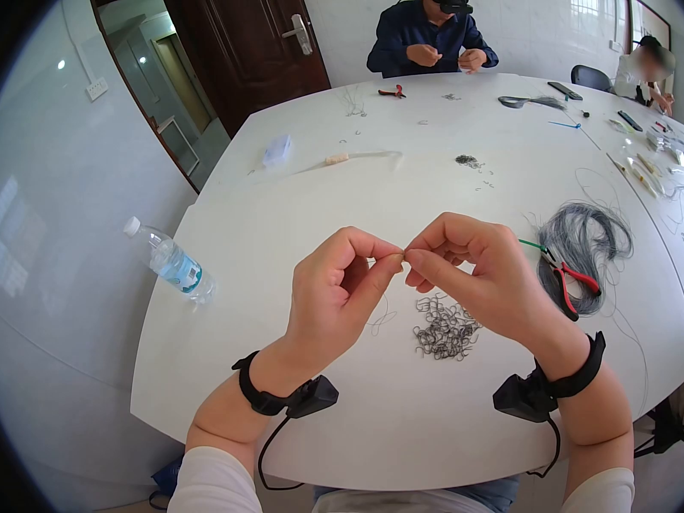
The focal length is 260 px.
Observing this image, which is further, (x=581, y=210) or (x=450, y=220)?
(x=581, y=210)

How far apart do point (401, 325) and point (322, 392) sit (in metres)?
0.14

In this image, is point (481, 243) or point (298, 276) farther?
point (298, 276)

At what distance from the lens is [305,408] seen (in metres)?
0.25

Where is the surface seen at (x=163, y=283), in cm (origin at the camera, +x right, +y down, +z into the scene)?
(-42.6, 6.3, 51.4)

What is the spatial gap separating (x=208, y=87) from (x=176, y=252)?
178.0 centimetres

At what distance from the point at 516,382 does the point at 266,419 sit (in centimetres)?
26.9

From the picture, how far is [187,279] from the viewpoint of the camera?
1.277 ft

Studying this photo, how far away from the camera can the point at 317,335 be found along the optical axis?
18.6 centimetres

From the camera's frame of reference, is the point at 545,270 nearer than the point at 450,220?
No

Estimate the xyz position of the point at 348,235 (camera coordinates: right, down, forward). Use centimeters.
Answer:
(0.4, -1.5, 18.6)

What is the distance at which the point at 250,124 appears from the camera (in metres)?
0.86

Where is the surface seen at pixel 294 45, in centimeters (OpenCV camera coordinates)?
(-31.6, -124.7, 116.9)

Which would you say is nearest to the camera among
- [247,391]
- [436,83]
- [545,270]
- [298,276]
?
[298,276]

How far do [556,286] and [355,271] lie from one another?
30.6 centimetres

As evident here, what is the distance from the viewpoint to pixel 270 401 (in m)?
0.22

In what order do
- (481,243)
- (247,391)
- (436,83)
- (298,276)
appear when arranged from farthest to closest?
(436,83) → (247,391) → (298,276) → (481,243)

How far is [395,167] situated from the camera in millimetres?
510

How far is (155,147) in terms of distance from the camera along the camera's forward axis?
90.2 centimetres

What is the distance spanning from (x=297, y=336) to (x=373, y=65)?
1070mm

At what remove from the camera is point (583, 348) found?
0.414ft

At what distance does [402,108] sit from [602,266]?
2.141 ft

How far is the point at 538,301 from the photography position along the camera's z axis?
13.7cm
